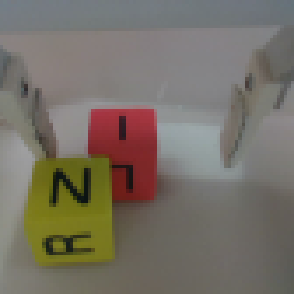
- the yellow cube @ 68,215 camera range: 0.143 meters.
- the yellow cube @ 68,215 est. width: 0.033 meters.
